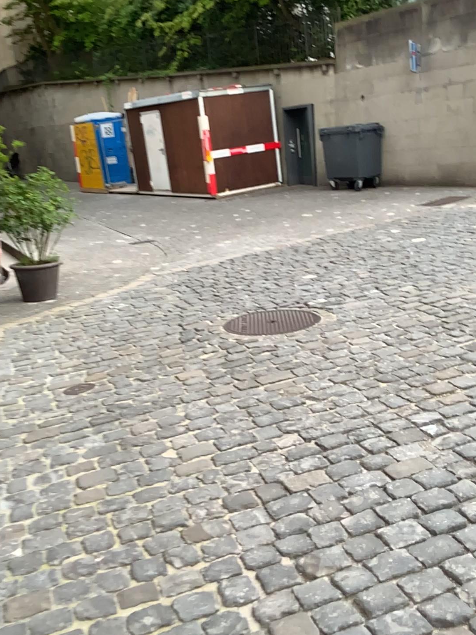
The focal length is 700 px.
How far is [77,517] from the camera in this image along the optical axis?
2767 millimetres

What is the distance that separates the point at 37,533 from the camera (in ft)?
8.80

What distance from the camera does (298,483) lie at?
2821 mm

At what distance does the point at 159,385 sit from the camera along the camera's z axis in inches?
162

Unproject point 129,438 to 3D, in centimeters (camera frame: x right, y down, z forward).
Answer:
(-52, 58, 343)

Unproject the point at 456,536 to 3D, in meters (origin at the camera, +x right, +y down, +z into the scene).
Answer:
(0.73, 0.73, 2.36)

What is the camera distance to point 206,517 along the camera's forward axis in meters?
2.67

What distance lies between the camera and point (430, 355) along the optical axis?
4067mm

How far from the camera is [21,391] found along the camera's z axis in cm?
425

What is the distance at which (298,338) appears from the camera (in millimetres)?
4682

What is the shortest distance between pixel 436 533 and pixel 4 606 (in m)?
1.43

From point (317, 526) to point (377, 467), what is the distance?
0.47 metres

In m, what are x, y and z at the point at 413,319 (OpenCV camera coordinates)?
(1.20, 0.01, 4.77)

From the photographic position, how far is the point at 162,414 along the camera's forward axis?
12.0 feet
